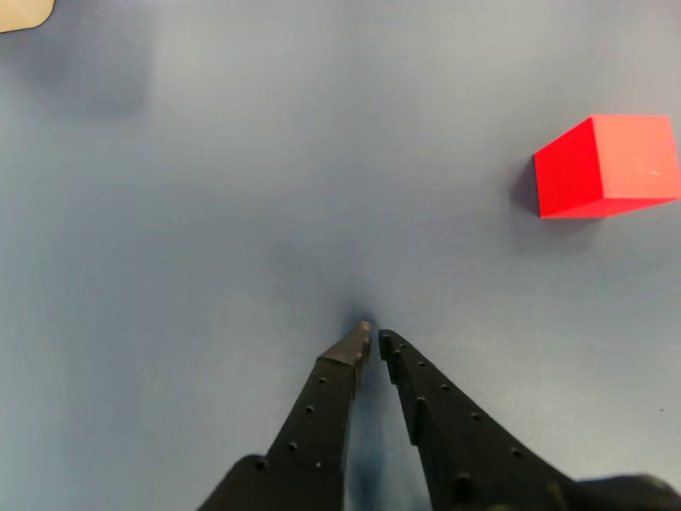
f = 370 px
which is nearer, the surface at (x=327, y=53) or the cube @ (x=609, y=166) The cube @ (x=609, y=166) is nearer the lens.
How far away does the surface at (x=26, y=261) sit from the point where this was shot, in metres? It's roughly 0.16 metres from the lens.
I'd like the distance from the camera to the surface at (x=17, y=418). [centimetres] Approximately 15 centimetres.
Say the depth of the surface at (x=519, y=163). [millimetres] I'd estimate 157 millimetres.
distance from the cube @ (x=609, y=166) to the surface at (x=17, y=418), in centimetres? My estimate is 25 centimetres.
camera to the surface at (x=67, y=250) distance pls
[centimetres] 16 centimetres or so.
